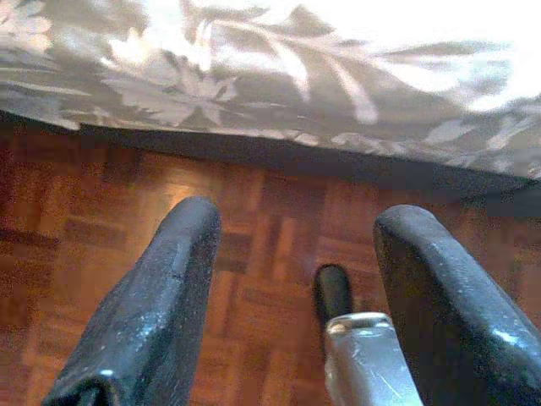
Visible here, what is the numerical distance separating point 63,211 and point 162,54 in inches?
21.50

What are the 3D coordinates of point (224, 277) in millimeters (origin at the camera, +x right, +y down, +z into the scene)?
(-94, 146, 666)

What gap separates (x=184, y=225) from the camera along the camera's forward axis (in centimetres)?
8.1

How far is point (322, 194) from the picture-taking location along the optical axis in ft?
2.237

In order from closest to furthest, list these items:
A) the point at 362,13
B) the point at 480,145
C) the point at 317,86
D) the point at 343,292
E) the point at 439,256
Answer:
1. the point at 439,256
2. the point at 362,13
3. the point at 317,86
4. the point at 480,145
5. the point at 343,292

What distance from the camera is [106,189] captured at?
0.685 m

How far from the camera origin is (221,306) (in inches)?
26.17

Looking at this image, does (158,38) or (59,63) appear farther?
(59,63)

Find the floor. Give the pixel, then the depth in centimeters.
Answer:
[102, 255], 68.0 centimeters

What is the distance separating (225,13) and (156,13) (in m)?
0.051

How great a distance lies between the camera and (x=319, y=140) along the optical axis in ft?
1.320

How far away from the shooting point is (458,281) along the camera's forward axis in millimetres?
63

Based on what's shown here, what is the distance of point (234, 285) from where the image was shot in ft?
2.188

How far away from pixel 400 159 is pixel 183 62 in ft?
0.977

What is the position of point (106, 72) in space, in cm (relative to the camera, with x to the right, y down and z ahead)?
(-15.3, -12.0, 31.3)

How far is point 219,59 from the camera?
0.278 meters

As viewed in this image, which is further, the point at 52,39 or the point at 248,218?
the point at 248,218

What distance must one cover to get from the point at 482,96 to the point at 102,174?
0.659 metres
